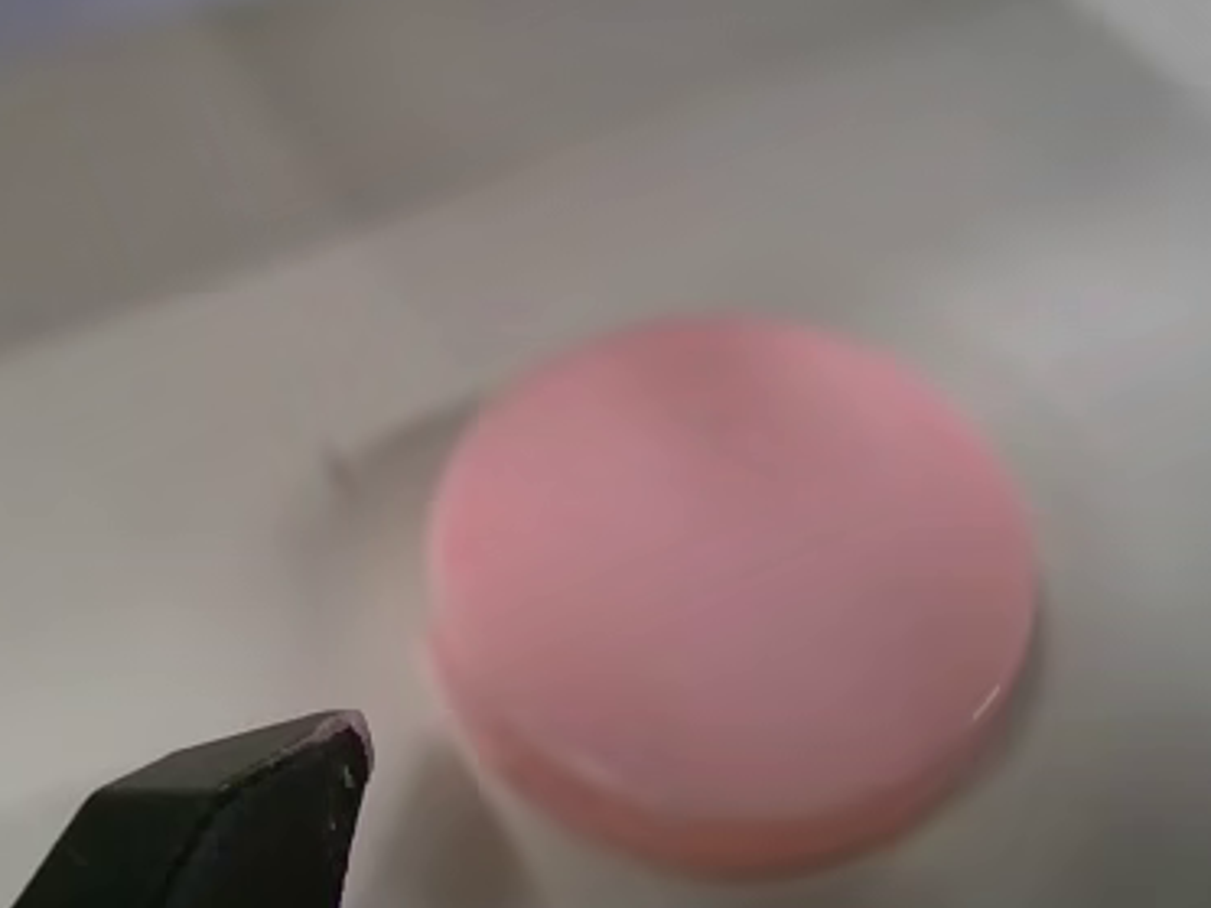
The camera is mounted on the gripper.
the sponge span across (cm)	5.3
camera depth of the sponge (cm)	10.9
